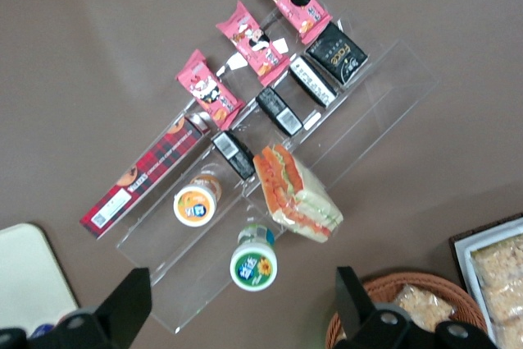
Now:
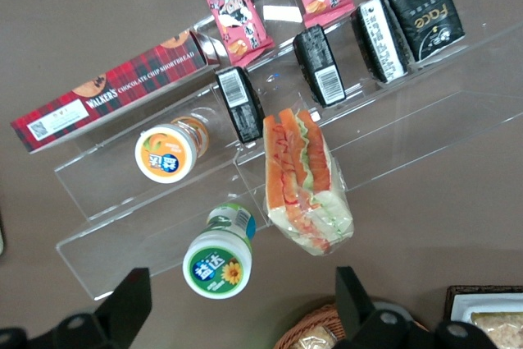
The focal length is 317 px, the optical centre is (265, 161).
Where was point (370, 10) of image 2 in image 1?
[297, 65]
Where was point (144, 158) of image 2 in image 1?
[182, 213]
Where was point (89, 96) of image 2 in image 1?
[129, 184]
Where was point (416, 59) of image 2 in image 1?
[342, 83]
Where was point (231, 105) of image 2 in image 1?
[228, 157]
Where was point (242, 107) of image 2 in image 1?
[236, 156]
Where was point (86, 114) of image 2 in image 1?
[129, 197]
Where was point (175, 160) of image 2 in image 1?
[202, 207]
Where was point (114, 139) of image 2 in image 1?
[150, 210]
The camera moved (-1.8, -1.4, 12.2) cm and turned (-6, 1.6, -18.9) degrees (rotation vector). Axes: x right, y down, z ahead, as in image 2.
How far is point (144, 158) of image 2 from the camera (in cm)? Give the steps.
In image 1: (182, 213)
Lens distortion: small
Corrected for the turn = (182, 213) rotated by (6, -1.6, 18.9) degrees = (166, 149)
Shift in x = 166 − 144 = 22 px
Pixels from centre = 166 − 265 = -99 px
Depth = (focal length × move right − pixels from centre × move ahead) ÷ shift = (317 × (-1.8) − (-99) × 12.2) ÷ 22 = (-570.6 − (-1207.8)) ÷ 22 = 637.2 ÷ 22 = 29.0 cm
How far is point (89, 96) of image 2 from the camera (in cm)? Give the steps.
In image 1: (129, 184)
Lens distortion: small
Corrected for the turn = (129, 184) rotated by (6, -1.6, 18.9) degrees = (123, 104)
Shift in x = 123 − 89 = 34 px
Pixels from centre = 123 − 265 = -142 px
Depth = (focal length × move right − pixels from centre × move ahead) ÷ shift = (317 × (-1.8) − (-142) × 12.2) ÷ 34 = (-570.6 − (-1732.4)) ÷ 34 = 1161.8 ÷ 34 = 34.2 cm
